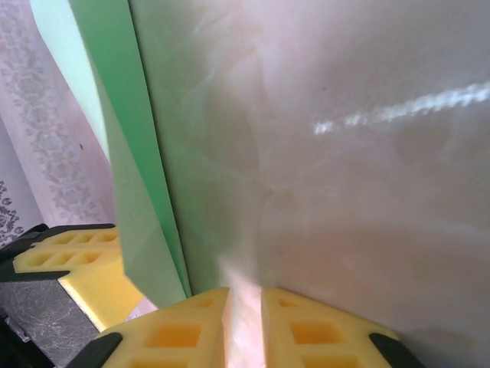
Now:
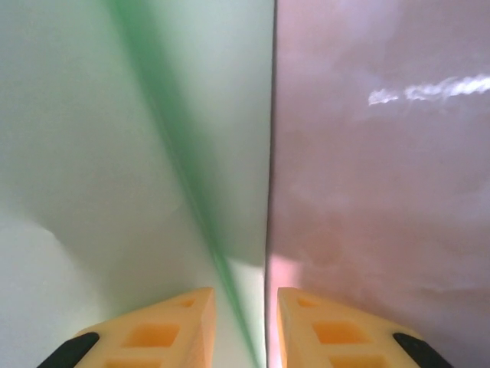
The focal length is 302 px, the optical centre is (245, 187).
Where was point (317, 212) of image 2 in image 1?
[203, 241]
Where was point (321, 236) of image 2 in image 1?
[209, 258]
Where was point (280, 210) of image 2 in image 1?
[187, 241]
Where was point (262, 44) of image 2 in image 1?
[148, 131]
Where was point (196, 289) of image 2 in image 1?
moved
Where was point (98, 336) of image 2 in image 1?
on the gripper
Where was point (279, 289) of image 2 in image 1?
on the gripper
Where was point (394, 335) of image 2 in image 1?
on the gripper
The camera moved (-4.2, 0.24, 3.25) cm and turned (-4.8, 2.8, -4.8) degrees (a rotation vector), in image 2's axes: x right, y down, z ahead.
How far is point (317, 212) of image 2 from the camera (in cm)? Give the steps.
Match in image 1: (203, 241)
Lens distortion: small
Corrected for the turn = (203, 241) rotated by (4.8, -2.8, 4.8) degrees = (185, 211)
Shift in x = 185 - 317 = -132 px
Pixels from centre = 185 - 245 = -60 px
Depth = (focal length * move right - pixels from centre * move ahead) / shift = (302 * (-4.2) - (-60) * 3.25) / (-132) = (-1268.4 - (-195)) / (-132) = -1073.4 / (-132) = 8.1 cm
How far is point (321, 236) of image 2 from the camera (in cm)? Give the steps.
Match in image 1: (209, 258)
Lens distortion: small
Corrected for the turn = (209, 258) rotated by (4.8, -2.8, 4.8) degrees = (190, 228)
Shift in x = 190 - 321 = -131 px
Pixels from centre = 190 - 245 = -55 px
Depth = (focal length * move right - pixels from centre * move ahead) / shift = (302 * (-4.2) - (-55) * 3.25) / (-131) = (-1268.4 - (-178.75)) / (-131) = -1089.65 / (-131) = 8.3 cm
